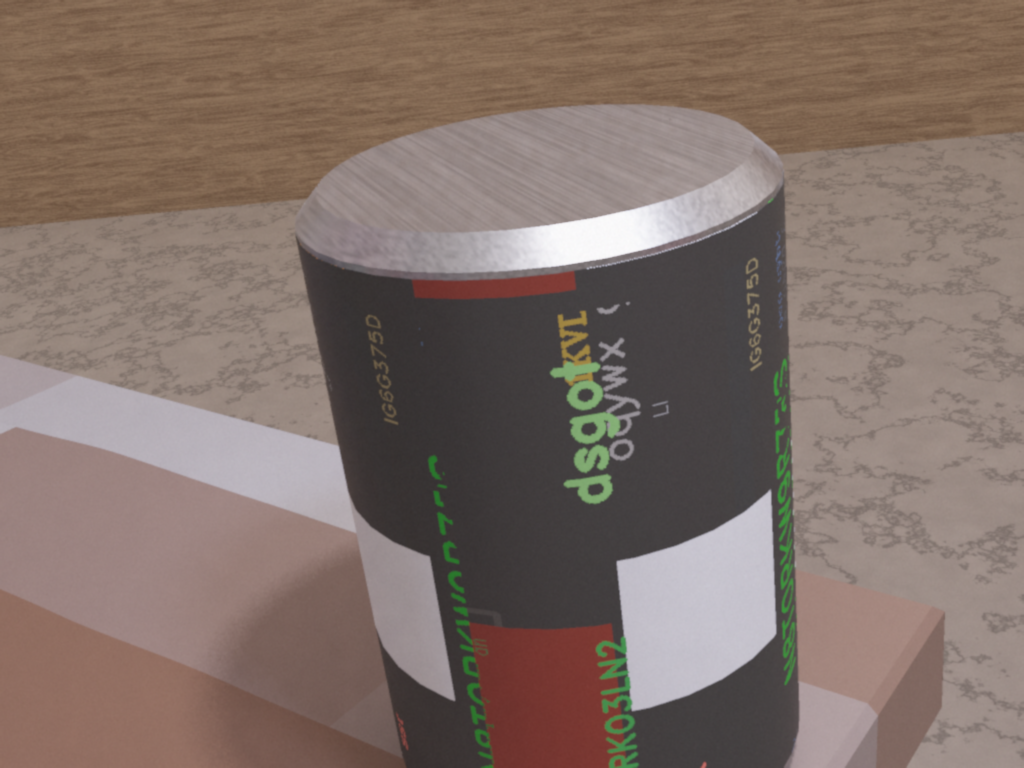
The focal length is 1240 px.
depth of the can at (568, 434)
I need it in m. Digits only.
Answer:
0.166
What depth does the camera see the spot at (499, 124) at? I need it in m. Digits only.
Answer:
0.210
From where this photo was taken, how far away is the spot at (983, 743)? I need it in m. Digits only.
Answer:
1.330
